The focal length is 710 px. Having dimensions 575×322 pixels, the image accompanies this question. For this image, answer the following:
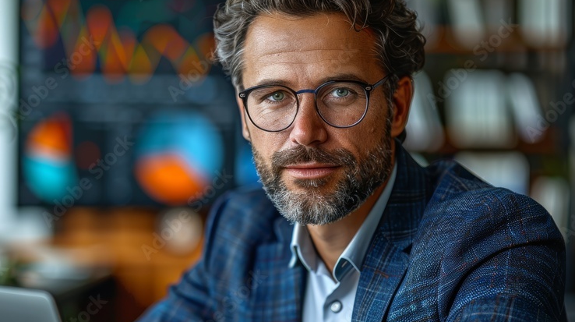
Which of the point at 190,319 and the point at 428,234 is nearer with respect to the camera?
the point at 428,234

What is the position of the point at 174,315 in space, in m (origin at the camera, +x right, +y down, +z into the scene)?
(-0.24, 0.33, 1.49)

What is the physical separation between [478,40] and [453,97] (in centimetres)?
28

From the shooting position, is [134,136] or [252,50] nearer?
[252,50]

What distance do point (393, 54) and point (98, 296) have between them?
2.11 metres

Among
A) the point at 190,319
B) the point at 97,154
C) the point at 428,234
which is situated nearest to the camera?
the point at 428,234

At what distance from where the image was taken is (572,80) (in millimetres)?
3282

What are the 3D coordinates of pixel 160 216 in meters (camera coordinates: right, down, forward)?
(-0.64, 0.28, 3.51)

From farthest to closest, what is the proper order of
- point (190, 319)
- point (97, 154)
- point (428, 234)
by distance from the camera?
point (97, 154) > point (190, 319) > point (428, 234)

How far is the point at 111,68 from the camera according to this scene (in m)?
3.35

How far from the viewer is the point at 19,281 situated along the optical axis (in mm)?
2483

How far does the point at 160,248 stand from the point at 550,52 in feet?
6.84

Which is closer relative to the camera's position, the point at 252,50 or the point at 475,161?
the point at 252,50

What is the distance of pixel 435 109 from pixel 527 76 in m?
0.48

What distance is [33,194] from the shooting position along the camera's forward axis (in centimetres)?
326

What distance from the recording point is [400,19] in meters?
1.39

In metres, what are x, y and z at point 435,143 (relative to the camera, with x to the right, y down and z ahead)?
(0.69, -0.08, 3.32)

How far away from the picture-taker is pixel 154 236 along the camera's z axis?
137 inches

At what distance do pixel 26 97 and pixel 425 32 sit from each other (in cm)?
187

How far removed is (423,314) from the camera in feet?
3.77

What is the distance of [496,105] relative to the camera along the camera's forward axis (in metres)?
3.38

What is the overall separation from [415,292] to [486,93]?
237cm

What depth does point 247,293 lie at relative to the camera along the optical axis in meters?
1.43
